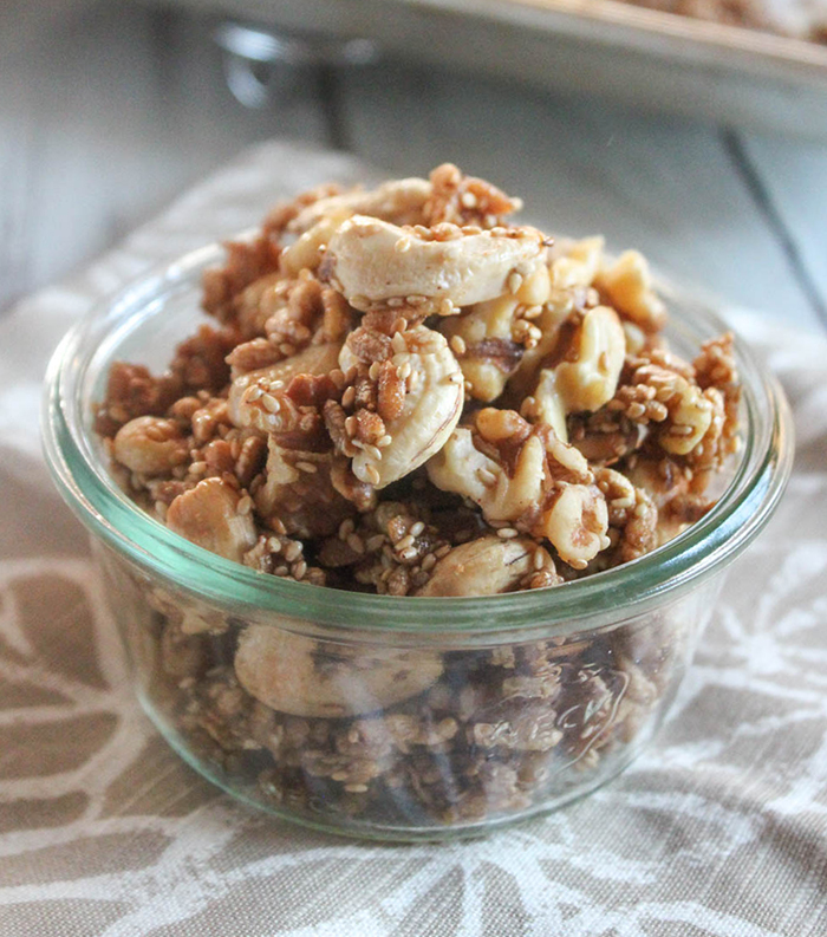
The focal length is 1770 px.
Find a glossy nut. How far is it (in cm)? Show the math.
Position in the image: (327, 672)
Endpoints: (235, 665), (434, 680)
Apparent size = √((434 − 235)² + (680 − 665)²) = 200 px
True size ≈ 2.5 cm
Distance from the camera = focal length × true size ÷ apparent size = 1770 × 2.5 ÷ 200 = 22.1 cm
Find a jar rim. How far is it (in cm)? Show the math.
Position in the image: (403, 611)
Endpoints: (49, 463), (751, 534)
Apparent size = √((751 − 49)² + (534 − 463)²) = 706 px
True size ≈ 9.2 cm
Distance from the camera = focal length × true size ÷ apparent size = 1770 × 9.2 ÷ 706 = 23.1 cm
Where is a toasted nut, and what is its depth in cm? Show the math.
Position in the image: (425, 262)
Endpoints: (326, 262), (534, 262)
Apparent size = 534 − 326 = 208 px
True size ≈ 2.6 cm
Distance from the camera = focal length × true size ÷ apparent size = 1770 × 2.6 ÷ 208 = 22.1 cm
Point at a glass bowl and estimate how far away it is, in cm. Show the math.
Position in the image: (392, 659)
Endpoints: (103, 571), (676, 683)
Apparent size = √((676 − 103)² + (683 − 571)²) = 584 px
True size ≈ 7.7 cm
Distance from the camera = focal length × true size ÷ apparent size = 1770 × 7.7 ÷ 584 = 23.3 cm
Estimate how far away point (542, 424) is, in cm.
22.7
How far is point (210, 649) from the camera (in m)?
0.24
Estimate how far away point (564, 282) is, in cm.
24.2
